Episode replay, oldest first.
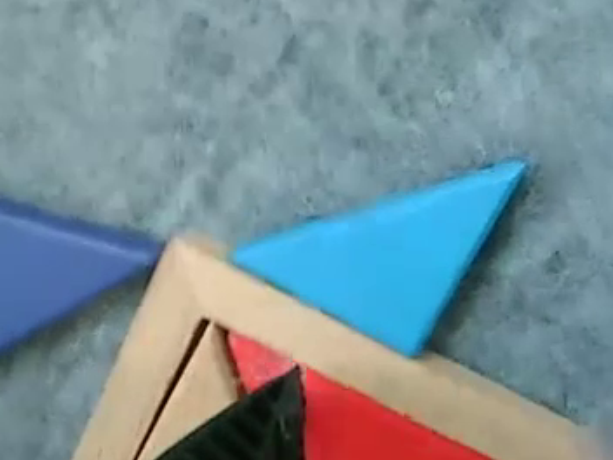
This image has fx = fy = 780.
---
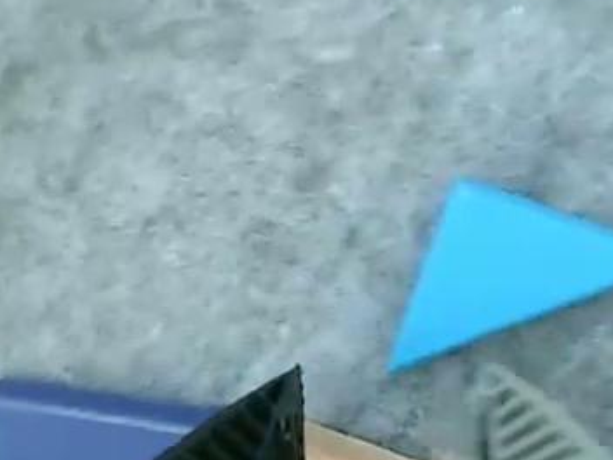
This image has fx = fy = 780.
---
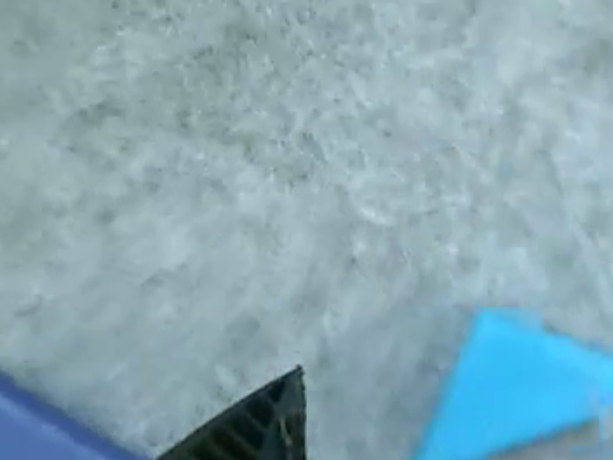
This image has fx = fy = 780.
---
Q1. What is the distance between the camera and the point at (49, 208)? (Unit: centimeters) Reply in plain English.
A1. Somewhere near 15.0 centimeters.

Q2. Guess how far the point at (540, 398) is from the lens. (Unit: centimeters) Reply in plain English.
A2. Roughly 14.1 centimeters.

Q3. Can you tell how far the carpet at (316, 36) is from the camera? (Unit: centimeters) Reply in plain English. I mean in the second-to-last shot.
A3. Depth: 12.3 centimeters.

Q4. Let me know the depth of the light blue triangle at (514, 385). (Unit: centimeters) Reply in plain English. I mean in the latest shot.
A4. Maybe 14.1 centimeters.

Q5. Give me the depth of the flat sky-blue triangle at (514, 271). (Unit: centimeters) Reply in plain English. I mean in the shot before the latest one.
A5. Close to 12.0 centimeters.

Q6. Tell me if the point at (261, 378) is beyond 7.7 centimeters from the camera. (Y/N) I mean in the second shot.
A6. Y

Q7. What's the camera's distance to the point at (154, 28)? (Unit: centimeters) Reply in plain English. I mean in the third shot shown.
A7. I'd say 14.4 centimeters.

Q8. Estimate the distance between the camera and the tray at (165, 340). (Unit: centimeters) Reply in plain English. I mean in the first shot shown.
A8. Roughly 12.8 centimeters from the viewpoint.

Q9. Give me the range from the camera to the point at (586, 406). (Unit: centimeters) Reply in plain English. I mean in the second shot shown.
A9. 13.2 centimeters or so.

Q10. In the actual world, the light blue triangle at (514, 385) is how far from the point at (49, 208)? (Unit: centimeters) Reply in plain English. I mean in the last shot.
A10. Around 9.2 centimeters.

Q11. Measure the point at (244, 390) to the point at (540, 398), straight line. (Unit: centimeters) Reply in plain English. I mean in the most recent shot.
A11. 5.6 centimeters

